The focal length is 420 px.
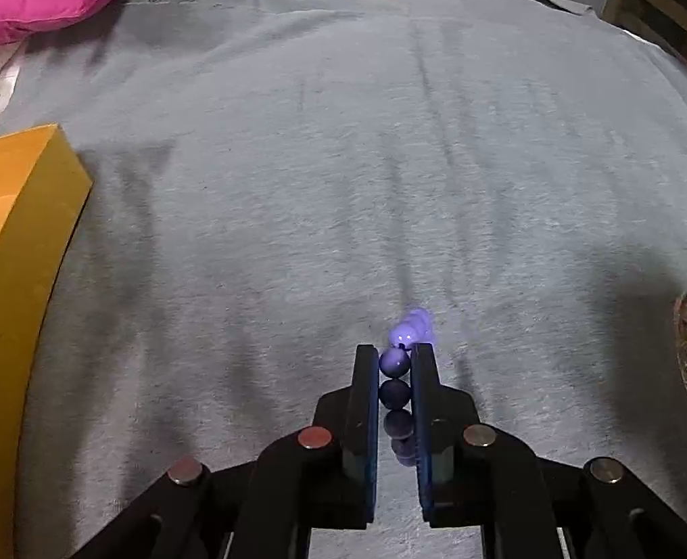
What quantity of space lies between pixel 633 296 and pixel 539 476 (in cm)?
20.3

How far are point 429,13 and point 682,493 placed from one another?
20.43 inches

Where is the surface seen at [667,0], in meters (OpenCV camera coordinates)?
(0.727, -0.634, 0.566)

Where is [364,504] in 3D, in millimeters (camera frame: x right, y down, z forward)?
(3, 43, 71)

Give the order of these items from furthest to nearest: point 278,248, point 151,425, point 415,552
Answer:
point 278,248 > point 151,425 > point 415,552

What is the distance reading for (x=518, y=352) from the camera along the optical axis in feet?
0.645

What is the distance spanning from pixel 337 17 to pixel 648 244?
39.4 centimetres

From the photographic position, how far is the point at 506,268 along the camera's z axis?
222 mm

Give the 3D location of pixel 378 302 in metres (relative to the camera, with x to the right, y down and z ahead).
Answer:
(0.018, 0.012, 0.216)

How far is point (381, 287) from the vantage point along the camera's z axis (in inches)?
8.68

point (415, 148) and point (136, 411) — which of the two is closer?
point (136, 411)

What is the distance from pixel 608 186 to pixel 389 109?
179 millimetres

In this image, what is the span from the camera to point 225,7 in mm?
402

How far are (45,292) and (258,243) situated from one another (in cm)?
14.9

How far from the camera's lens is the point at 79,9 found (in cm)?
26.9

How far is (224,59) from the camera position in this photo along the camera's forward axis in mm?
364

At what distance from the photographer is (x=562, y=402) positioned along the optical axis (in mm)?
181

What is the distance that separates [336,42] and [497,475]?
0.409m

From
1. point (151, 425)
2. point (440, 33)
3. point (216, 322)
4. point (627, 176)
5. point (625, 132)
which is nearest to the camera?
point (151, 425)

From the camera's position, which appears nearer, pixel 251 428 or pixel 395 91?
pixel 251 428

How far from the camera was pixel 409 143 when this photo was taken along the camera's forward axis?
11.01 inches

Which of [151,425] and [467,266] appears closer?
[151,425]

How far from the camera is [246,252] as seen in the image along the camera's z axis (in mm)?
238
